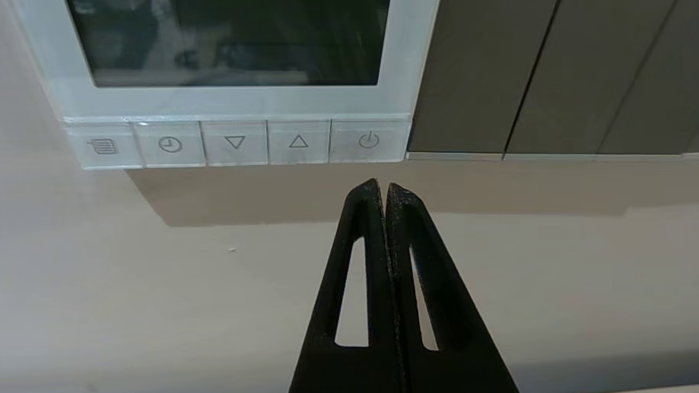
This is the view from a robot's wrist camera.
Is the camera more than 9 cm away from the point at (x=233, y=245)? yep
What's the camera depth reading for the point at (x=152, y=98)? 11.5 cm
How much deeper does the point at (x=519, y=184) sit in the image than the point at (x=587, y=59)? 5.4 cm
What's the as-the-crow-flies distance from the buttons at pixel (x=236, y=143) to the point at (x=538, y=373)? 25.5 cm
